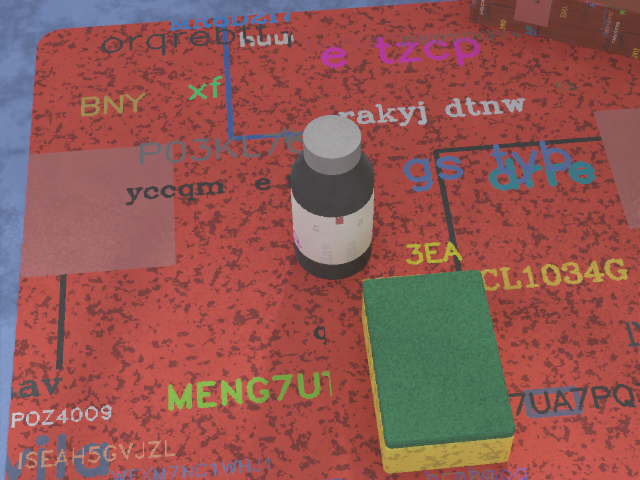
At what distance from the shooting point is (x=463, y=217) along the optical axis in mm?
714

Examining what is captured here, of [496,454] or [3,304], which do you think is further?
[3,304]

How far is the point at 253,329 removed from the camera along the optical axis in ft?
2.193

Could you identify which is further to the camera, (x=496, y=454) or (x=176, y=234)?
(x=176, y=234)

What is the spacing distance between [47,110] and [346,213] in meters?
0.237

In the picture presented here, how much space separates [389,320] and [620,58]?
27.7 cm

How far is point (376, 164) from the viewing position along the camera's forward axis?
0.739m

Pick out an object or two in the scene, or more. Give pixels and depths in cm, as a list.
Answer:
- bottle (332, 200): 63.3 cm

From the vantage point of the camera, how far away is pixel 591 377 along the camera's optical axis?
64.7 centimetres

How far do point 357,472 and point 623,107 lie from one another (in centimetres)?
30.4

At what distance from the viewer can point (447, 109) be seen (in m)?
0.766

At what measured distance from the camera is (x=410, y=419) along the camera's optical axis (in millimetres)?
595

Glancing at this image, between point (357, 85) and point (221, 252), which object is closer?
point (221, 252)

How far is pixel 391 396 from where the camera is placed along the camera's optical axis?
60.3cm

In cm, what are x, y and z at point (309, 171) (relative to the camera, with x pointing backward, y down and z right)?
(-63.1, -3.6, -0.5)

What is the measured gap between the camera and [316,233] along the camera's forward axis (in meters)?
0.656

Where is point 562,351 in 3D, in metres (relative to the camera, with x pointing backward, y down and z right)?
(-0.657, 0.060, 0.131)
